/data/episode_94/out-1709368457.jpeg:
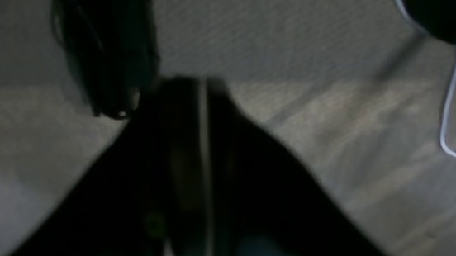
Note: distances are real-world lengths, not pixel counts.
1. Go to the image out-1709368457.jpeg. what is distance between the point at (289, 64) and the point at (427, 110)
25.9 centimeters
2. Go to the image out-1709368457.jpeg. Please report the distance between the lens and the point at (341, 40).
68.1 centimeters
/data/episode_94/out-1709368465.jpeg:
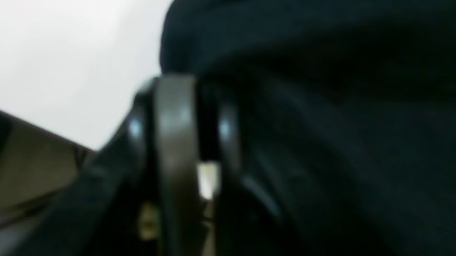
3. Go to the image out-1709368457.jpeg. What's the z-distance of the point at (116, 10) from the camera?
57.3 centimeters
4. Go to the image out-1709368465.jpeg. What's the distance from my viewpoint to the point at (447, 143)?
13.5 centimeters
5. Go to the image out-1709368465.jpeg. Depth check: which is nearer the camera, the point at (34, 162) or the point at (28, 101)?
the point at (28, 101)
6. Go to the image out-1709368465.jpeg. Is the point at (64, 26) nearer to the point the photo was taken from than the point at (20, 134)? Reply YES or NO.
YES
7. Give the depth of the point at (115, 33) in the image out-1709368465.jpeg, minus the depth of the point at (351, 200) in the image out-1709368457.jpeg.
-75.4 centimeters
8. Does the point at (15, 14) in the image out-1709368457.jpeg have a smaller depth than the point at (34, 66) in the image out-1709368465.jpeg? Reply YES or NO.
NO
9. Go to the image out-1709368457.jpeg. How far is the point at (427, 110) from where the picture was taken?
77.6 centimeters
